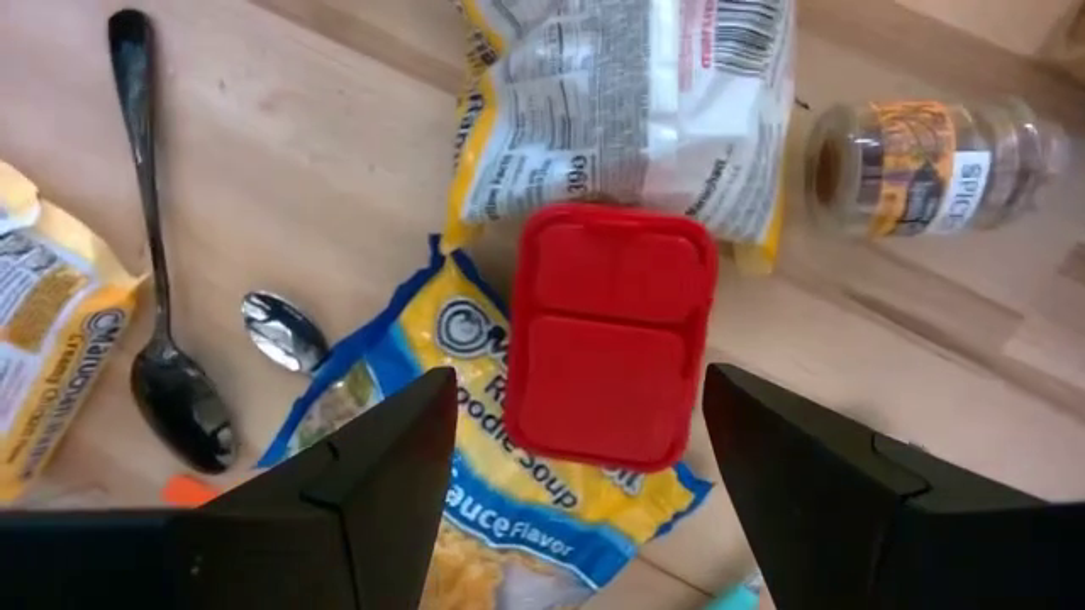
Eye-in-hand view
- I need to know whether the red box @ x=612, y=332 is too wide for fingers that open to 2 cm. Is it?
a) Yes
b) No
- a)
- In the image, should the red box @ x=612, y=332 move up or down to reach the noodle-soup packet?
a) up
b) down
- b)
